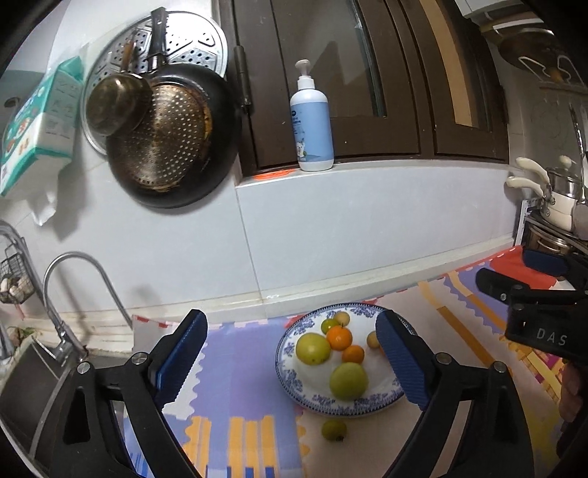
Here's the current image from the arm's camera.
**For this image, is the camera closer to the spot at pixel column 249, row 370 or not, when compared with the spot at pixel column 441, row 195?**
yes

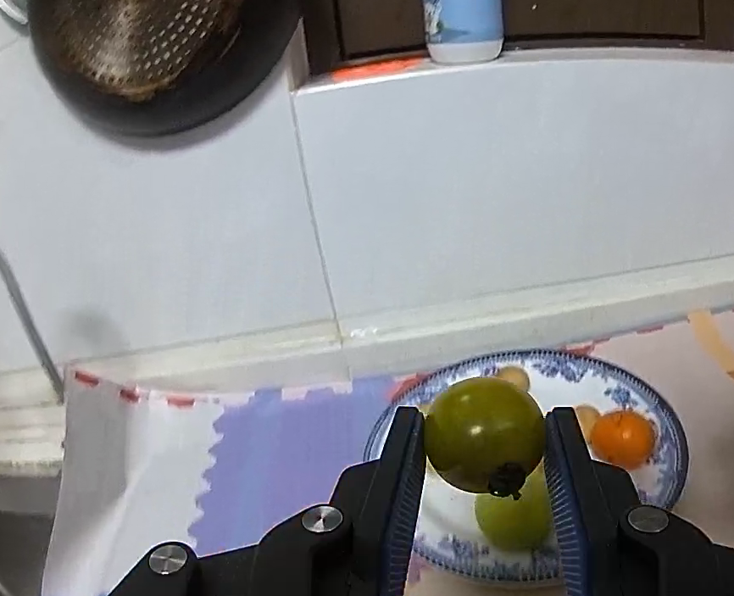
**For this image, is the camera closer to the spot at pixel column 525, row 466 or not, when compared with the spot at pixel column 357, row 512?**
no

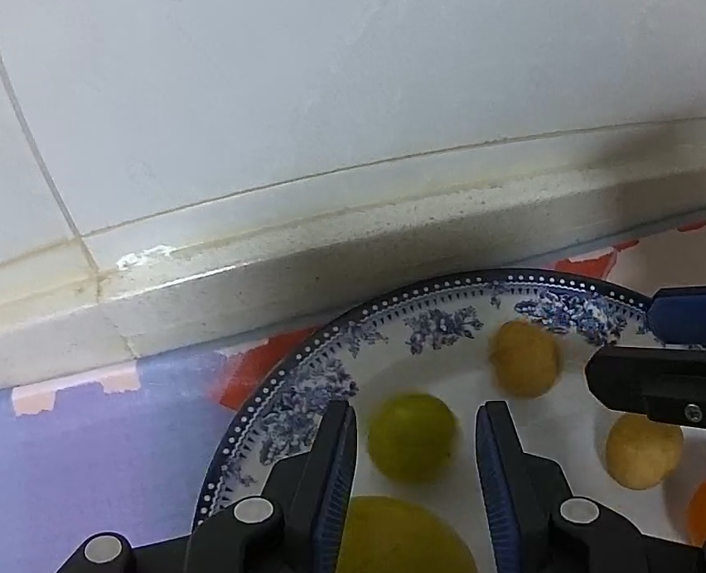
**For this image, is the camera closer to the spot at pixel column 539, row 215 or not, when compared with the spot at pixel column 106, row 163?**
no

